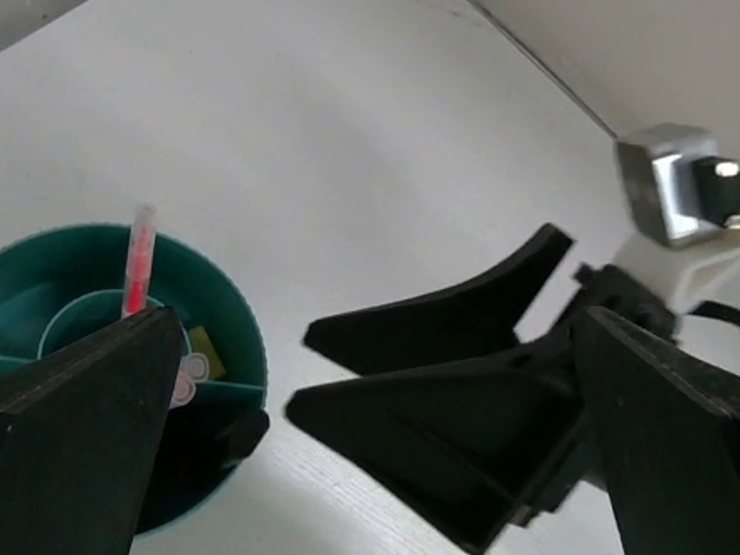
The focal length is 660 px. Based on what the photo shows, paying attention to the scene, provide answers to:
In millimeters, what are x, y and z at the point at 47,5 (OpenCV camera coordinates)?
(-240, -202, 489)

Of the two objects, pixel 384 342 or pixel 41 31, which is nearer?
pixel 384 342

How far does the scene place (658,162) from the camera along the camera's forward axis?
21.2 cm

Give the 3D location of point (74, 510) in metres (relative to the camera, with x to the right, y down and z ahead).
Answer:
(-0.046, 0.036, 0.107)

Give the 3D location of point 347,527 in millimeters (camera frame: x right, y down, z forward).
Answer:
(-14, 158, 426)

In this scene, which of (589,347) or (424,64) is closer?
(589,347)

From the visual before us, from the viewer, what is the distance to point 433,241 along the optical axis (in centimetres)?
53.9

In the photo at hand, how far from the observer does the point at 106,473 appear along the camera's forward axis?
0.117 m

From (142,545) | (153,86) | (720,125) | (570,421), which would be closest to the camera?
(570,421)

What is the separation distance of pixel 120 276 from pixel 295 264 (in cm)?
14.1

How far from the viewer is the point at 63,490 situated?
0.338 ft

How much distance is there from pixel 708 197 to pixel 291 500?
1.009 feet

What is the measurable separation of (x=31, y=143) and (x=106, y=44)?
0.099 meters

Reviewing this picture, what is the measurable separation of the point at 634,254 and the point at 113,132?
0.360m

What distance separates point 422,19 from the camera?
63.2 centimetres

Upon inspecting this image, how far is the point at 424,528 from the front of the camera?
448mm

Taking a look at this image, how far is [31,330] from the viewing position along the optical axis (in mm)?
373

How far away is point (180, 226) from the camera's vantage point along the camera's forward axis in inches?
17.66

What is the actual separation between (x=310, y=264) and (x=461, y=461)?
0.286 meters

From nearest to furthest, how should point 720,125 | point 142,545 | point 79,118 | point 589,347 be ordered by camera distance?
point 589,347 → point 142,545 → point 79,118 → point 720,125

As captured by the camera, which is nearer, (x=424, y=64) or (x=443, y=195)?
(x=443, y=195)

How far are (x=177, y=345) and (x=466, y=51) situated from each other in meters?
0.565

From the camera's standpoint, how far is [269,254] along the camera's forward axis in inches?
18.46
